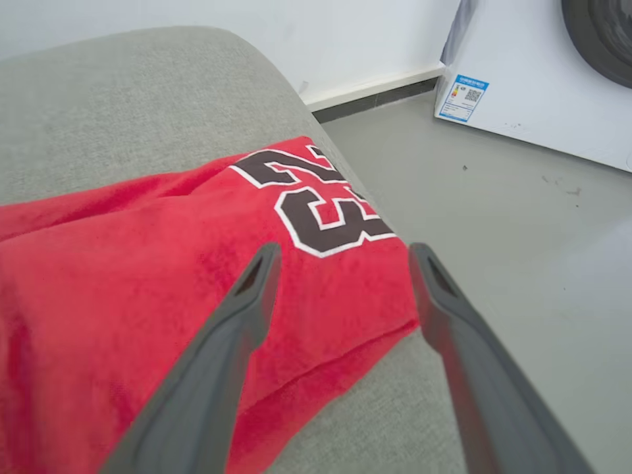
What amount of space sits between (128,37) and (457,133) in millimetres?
719

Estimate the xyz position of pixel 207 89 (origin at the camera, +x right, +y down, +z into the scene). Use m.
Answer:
(-0.091, -0.124, 0.273)

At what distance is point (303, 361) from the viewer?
15.2 cm

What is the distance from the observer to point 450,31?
0.72 metres

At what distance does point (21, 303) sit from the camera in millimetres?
123

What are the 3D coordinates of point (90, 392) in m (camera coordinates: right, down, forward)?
(-0.078, 0.054, 0.114)

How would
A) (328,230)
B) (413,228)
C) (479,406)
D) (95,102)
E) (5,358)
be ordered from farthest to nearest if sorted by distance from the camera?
1. (413,228)
2. (95,102)
3. (328,230)
4. (5,358)
5. (479,406)

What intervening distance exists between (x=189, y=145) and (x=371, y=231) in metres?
0.14

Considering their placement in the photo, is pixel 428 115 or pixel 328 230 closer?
pixel 328 230

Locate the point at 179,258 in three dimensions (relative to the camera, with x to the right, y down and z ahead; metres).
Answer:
(-0.059, 0.009, 0.142)

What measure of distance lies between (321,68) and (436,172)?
339 millimetres

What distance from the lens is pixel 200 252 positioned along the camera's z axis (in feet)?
0.48

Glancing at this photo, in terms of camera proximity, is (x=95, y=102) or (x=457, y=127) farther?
(x=457, y=127)

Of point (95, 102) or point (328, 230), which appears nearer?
point (328, 230)

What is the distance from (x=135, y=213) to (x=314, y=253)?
3.39 inches

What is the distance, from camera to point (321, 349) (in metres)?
0.15

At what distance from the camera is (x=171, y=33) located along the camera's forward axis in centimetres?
32.9

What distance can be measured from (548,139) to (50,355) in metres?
0.98

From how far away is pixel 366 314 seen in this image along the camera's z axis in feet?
0.53

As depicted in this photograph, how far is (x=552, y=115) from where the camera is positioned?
0.71m

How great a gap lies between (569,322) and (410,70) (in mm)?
649

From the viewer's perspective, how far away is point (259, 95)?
283 millimetres

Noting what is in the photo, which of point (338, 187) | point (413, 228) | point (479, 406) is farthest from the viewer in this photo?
point (413, 228)
